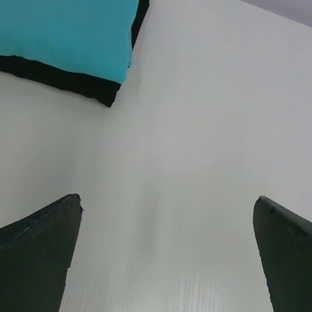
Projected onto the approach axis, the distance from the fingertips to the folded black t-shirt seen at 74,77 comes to 22.1cm.
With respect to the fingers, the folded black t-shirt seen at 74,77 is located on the left.
